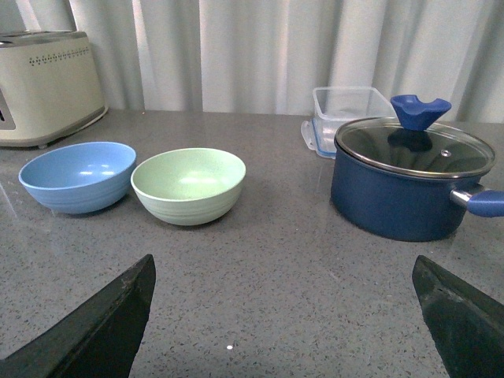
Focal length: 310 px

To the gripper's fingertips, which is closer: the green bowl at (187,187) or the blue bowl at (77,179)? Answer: green bowl
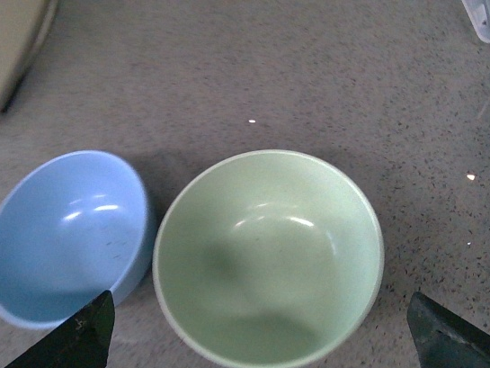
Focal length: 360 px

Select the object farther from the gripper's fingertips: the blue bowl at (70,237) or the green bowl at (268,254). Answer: blue bowl
